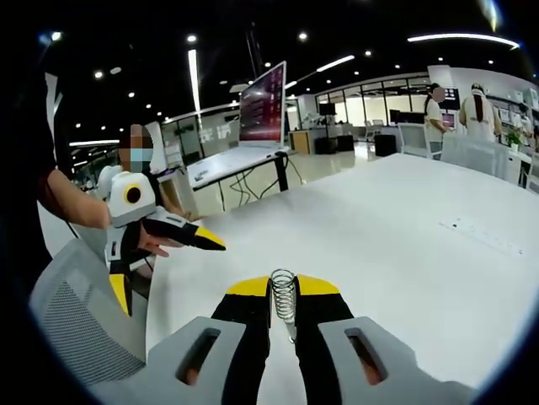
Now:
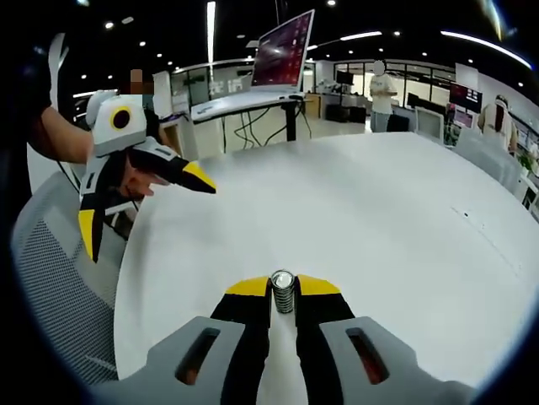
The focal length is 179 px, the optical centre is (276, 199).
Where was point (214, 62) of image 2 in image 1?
[201, 110]
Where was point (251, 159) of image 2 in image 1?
[250, 214]
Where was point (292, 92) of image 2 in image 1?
[277, 148]
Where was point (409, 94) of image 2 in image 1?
[391, 111]
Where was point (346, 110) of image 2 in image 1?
[334, 141]
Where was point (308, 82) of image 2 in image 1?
[293, 119]
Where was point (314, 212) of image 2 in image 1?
[312, 258]
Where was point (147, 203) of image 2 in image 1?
[163, 263]
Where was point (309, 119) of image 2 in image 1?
[299, 159]
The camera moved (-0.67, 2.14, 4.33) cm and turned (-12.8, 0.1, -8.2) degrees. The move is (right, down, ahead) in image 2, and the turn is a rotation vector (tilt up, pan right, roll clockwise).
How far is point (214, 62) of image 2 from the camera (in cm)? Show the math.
Match in image 1: (201, 110)
Lens distortion: too large to triangulate
Depth ≈ 394.0 cm
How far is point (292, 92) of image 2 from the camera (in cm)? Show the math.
Match in image 1: (277, 148)
Lens distortion: too large to triangulate
Depth ≈ 35.5 cm
